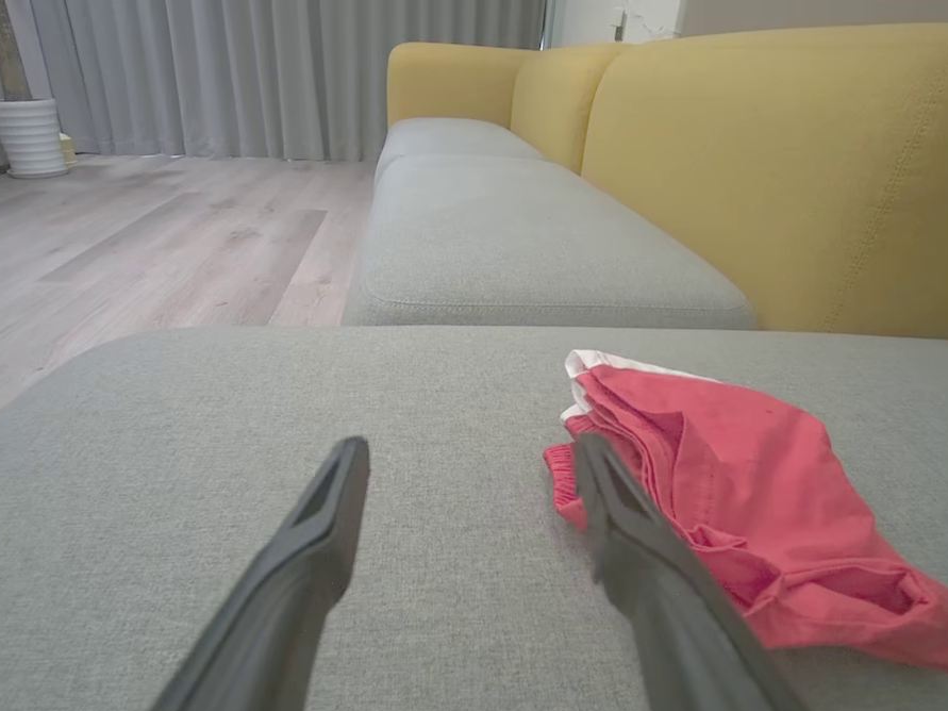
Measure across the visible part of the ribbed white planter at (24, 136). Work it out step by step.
Real size ~ 28.4 cm
Opposite edges: (1, 141), (59, 130)
Size in pixels = sqrt((59 - 1)**2 + (141 - 130)**2) = 59 px
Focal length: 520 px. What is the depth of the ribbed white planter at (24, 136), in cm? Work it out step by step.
Distance = focal length * real size / size in pixels = 520 * 28.4 / 59 = 250.3 cm
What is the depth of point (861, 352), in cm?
47.7
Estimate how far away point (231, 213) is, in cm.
221.4
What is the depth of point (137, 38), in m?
3.024
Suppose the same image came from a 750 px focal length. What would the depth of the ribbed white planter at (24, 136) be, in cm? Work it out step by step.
Distance = focal length * real size / size in pixels = 750 * 28.4 / 59 = 361.0 cm
